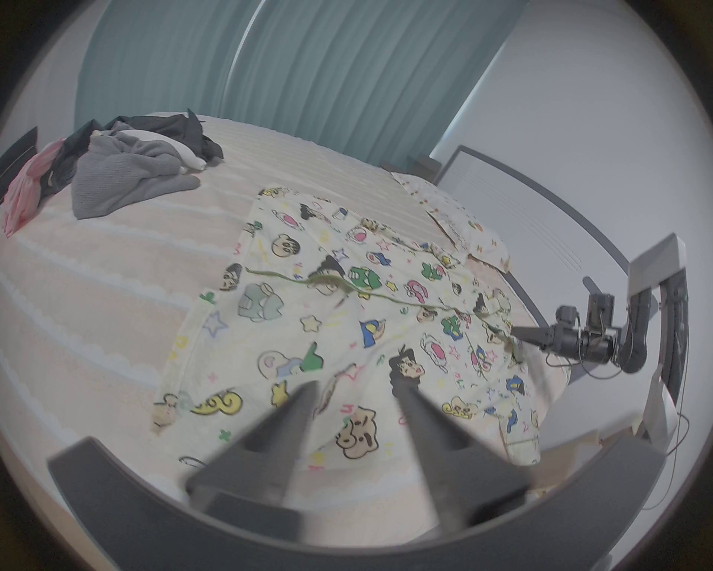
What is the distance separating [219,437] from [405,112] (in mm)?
1839

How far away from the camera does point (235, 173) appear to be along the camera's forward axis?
1.114ft

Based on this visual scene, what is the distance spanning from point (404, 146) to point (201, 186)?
5.450ft

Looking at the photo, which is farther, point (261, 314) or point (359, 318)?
point (359, 318)

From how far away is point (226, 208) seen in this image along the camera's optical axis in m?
0.250

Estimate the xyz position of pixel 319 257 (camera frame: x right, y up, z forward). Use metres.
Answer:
(-0.048, 0.037, 0.254)

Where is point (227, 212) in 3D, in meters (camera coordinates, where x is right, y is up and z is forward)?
(-0.192, 0.110, 0.246)

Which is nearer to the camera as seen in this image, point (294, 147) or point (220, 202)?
point (220, 202)

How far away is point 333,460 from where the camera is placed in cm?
11.4

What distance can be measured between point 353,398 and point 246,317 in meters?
0.123

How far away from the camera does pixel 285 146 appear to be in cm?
65.9

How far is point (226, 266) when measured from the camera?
190 mm

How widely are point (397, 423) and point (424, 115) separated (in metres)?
1.869

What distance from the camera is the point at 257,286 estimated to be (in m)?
0.191

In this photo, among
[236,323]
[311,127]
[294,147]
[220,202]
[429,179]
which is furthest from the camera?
[429,179]

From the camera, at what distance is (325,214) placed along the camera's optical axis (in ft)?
1.178

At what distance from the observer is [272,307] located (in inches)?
7.32

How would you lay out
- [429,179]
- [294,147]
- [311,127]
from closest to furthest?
[294,147], [311,127], [429,179]

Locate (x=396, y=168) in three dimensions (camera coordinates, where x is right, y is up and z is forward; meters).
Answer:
(0.352, 0.996, 1.462)

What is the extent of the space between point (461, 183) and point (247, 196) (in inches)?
50.57

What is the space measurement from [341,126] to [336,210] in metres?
1.242

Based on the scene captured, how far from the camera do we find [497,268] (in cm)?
76.2

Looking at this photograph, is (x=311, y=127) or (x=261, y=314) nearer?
(x=261, y=314)
